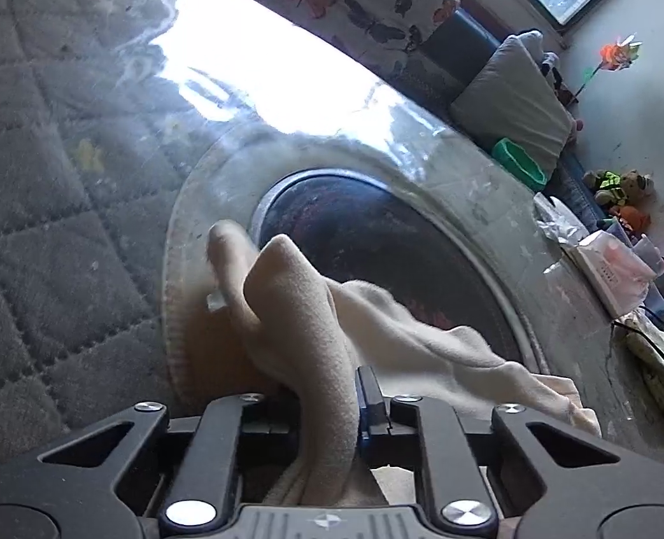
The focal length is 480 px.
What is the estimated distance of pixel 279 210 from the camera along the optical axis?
27.1cm

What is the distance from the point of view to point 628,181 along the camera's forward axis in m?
1.825

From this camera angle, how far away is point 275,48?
1.316 feet

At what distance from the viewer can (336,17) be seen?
1.514 meters

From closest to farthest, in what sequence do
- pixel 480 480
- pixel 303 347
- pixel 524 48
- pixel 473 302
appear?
pixel 480 480 → pixel 303 347 → pixel 473 302 → pixel 524 48

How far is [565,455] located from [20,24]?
1.077 ft

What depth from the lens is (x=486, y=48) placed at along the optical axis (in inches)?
70.62

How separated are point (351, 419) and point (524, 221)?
1.638 ft

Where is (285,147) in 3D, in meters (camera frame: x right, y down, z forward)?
(-0.031, -0.082, 0.311)

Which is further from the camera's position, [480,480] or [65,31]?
[65,31]

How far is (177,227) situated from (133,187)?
0.096 feet

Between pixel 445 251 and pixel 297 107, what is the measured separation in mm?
163

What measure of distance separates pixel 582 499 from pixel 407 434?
0.155 ft

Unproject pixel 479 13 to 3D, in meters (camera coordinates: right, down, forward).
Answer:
(0.764, -1.322, 2.111)

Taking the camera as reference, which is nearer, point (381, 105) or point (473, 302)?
point (473, 302)

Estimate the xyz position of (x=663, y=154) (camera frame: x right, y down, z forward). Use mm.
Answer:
(1549, -529, 1771)

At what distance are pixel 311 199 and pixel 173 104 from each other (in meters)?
0.105

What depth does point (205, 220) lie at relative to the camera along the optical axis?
22.5cm

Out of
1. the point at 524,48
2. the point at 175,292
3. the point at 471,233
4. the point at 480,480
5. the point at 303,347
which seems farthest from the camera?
the point at 524,48

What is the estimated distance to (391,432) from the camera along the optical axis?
4.12 inches

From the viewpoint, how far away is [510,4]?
2.307 metres

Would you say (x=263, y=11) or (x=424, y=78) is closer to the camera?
(x=263, y=11)

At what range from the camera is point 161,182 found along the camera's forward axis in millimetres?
220
